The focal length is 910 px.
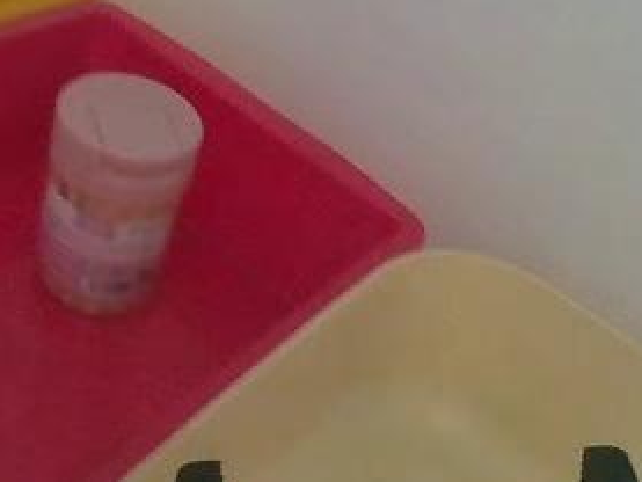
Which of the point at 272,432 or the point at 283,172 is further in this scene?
the point at 283,172

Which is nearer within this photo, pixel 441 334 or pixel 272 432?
pixel 272 432

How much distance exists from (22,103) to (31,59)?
0.78 inches

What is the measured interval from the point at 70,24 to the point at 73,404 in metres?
0.152

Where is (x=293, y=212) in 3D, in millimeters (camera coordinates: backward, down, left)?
(-363, -11, 11)

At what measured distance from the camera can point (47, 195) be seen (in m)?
0.325

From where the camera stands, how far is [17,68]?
1.181ft

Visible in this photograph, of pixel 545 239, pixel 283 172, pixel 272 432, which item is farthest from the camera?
pixel 545 239

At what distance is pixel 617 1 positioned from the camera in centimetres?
33.9

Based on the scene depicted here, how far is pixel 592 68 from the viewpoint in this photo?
356 mm

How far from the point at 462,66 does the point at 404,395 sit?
0.465 feet

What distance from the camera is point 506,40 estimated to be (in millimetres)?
374

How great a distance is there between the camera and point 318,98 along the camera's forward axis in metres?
0.428

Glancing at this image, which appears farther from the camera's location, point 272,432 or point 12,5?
point 12,5

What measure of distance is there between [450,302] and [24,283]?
6.30 inches

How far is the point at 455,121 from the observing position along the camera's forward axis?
39.9 centimetres

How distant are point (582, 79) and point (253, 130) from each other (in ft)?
0.431

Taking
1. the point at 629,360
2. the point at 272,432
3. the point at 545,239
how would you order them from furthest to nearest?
the point at 545,239 > the point at 629,360 > the point at 272,432

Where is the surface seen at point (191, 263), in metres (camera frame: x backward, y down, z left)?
(-0.378, 0.009, 0.053)

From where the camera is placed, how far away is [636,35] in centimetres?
33.9

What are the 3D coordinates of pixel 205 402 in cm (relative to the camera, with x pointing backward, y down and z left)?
(-24.3, 4.3, 3.1)

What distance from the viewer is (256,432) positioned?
27.4 centimetres

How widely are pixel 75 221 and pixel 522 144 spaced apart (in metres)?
0.186
